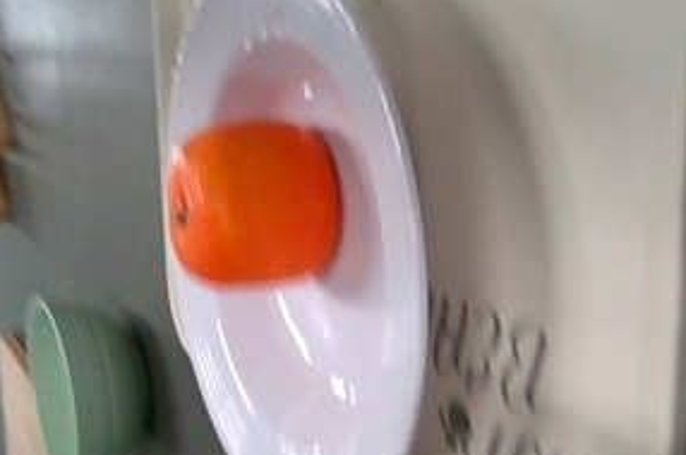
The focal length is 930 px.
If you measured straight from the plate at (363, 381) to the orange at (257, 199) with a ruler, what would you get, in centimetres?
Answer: 8.2
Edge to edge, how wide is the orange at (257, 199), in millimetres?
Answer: 64
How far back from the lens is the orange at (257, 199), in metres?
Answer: 0.342
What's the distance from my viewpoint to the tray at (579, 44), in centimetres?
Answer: 25.1
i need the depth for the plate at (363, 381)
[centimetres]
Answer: 36.6
